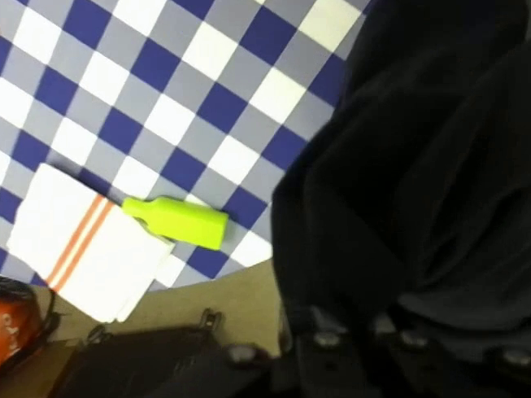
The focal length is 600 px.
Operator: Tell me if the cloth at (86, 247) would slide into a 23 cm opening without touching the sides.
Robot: Yep
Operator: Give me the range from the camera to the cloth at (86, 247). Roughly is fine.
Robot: ~71 cm
